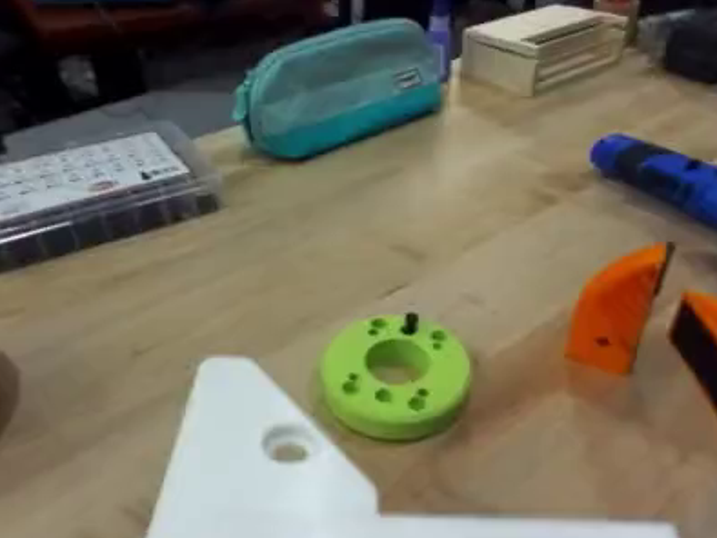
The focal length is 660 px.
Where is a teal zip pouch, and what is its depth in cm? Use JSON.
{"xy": [344, 84], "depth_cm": 65.7}
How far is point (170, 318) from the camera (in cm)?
45.1
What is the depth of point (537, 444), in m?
0.37
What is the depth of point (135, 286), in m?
0.48
